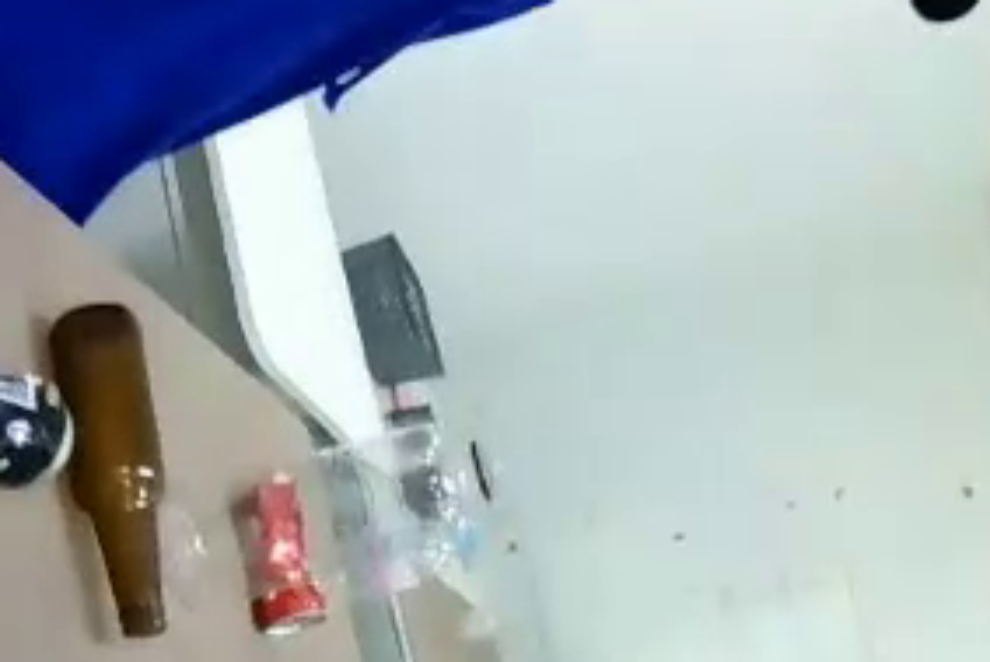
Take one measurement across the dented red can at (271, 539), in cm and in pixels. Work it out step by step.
True size ≈ 11.8 cm
Edge pixels: (259, 486), (294, 629)
Apparent size = sqrt((294 - 259)^2 + (629 - 486)^2) = 147 px
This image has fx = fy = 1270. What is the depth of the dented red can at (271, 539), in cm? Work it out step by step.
Depth = focal length * true size / apparent size = 1270 * 11.8 / 147 = 101.9 cm
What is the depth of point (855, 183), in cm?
316.7
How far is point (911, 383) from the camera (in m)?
3.391
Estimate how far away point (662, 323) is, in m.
3.675
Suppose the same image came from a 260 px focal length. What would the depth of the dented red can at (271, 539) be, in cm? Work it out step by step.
Depth = focal length * true size / apparent size = 260 * 11.8 / 147 = 20.9 cm
